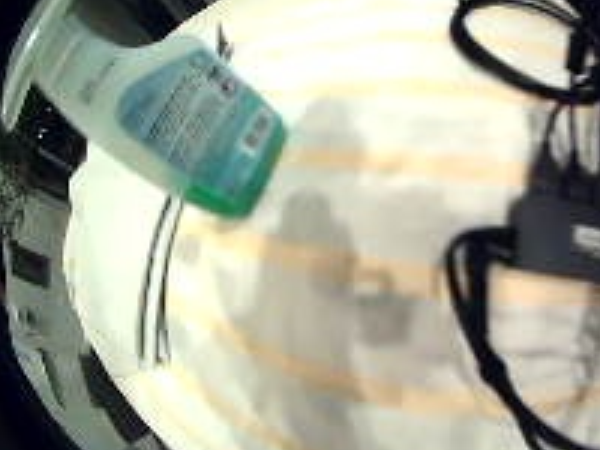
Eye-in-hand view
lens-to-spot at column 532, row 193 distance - 96 millimeters
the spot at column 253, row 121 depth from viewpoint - 151 millimeters
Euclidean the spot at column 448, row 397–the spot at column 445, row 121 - 172 millimeters
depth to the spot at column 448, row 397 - 99 millimeters
